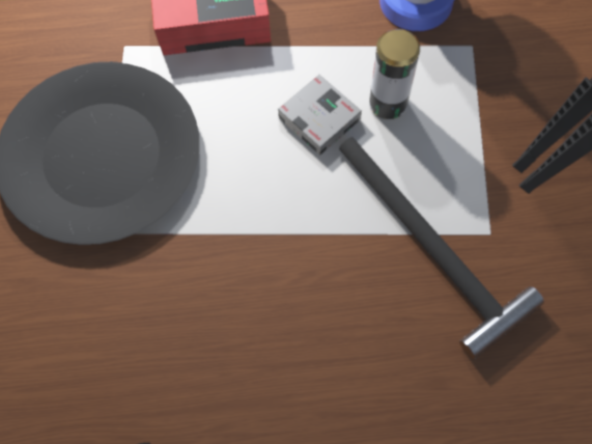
Q1. how far apart the can located at (393, 73) and the plate located at (96, 153)
A) 257 millimetres
B) 404 millimetres
A1. B

Q2. In this picture, how far from the camera is the can located at (393, 73)?
A) 869 millimetres
B) 428 millimetres
A2. A

Q3. Give the depth of the plate located at (96, 153) relative to the camera.
A) 303 millimetres
B) 540 millimetres
C) 961 millimetres
D) 1710 millimetres
A3. C

Q4. distance camera the box located at (208, 11)
A) 974 millimetres
B) 1824 millimetres
C) 3415 millimetres
D) 6397 millimetres
A4. A

